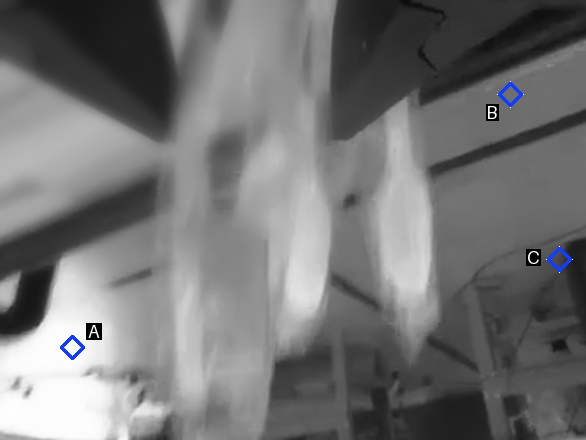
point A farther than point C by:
0.70 metres
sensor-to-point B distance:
1.62 metres
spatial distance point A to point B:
2.91 metres
